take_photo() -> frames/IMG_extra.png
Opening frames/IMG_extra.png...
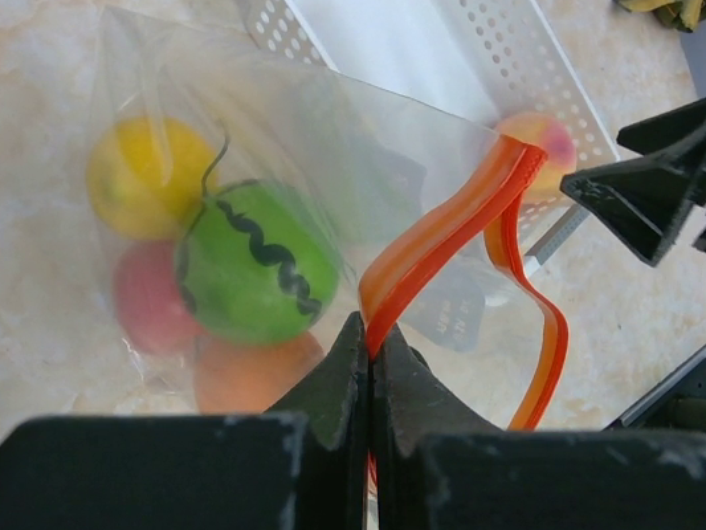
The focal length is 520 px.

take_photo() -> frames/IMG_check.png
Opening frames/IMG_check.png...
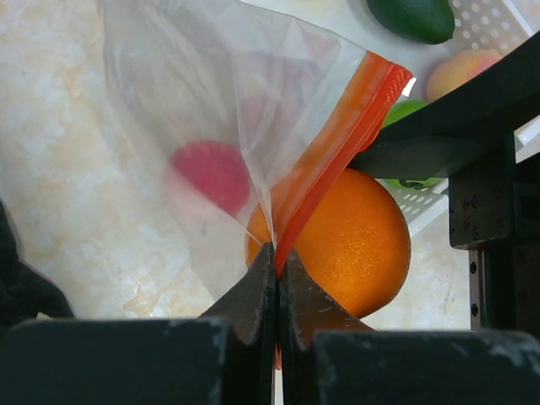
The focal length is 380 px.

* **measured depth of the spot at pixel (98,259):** 409mm
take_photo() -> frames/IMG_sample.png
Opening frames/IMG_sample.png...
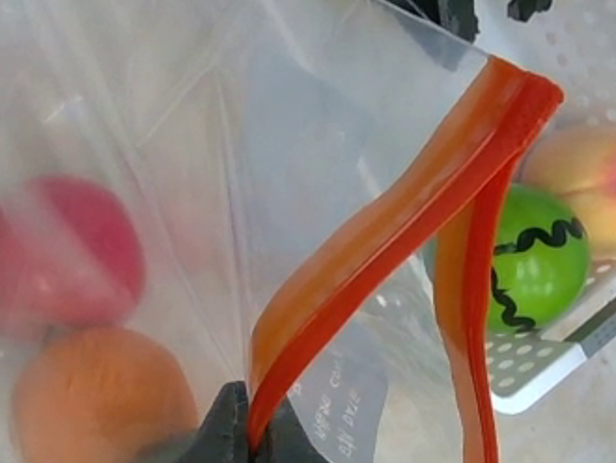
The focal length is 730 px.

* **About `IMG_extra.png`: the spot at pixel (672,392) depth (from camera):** 573mm
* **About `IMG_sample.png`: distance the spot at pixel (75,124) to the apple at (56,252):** 71mm
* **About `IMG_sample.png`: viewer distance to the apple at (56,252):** 358mm
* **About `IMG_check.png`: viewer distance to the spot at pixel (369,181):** 176mm
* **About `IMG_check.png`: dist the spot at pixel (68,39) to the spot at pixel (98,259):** 231mm
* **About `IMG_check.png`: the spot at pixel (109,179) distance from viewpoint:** 405mm
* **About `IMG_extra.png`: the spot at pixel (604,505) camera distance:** 30mm
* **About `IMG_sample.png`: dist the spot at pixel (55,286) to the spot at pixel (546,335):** 267mm
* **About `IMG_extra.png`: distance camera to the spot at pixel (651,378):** 569mm
